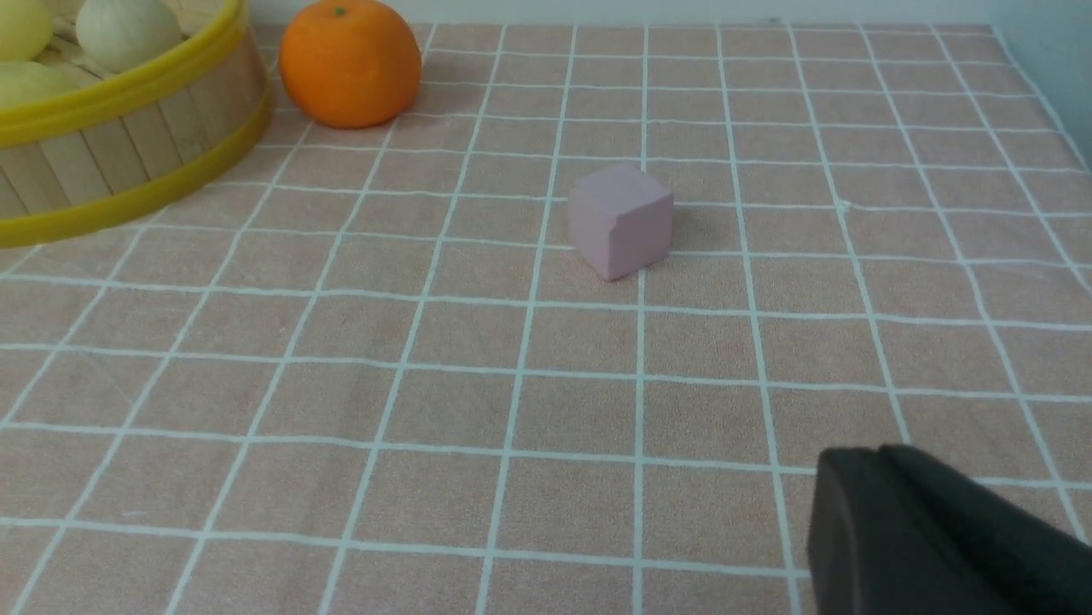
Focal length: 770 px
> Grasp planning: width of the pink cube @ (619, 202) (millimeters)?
52
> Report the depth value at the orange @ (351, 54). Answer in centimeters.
41.3
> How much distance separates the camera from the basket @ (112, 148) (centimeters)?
36.9
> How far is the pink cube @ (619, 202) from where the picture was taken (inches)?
13.0
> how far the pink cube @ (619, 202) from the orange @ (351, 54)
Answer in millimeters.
184
